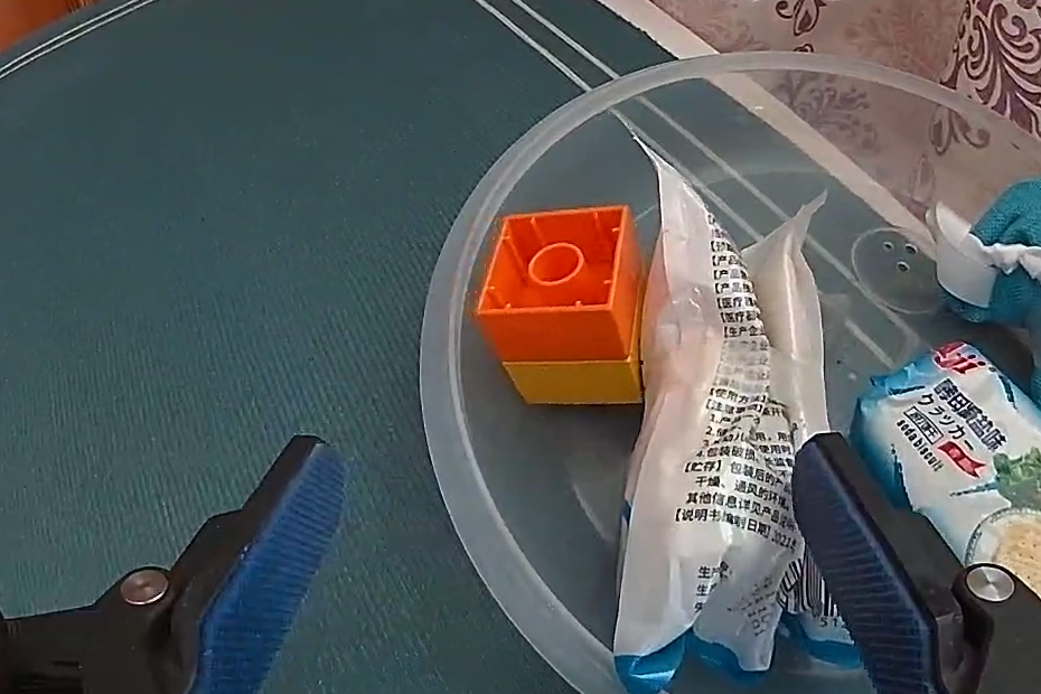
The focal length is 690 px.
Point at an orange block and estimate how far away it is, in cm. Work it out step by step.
Position in the image: (563, 274)
Endpoints: (555, 212), (561, 361)
Apparent size = √((561 - 555)² + (361 - 212)²) = 149 px
True size ≈ 3.5 cm
Depth = focal length · true size / apparent size = 690 · 3.5 / 149 = 16.2 cm
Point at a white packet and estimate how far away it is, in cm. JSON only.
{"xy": [706, 553], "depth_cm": 10.9}
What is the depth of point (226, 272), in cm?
21.1
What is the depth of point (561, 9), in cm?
31.3
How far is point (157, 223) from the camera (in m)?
0.225
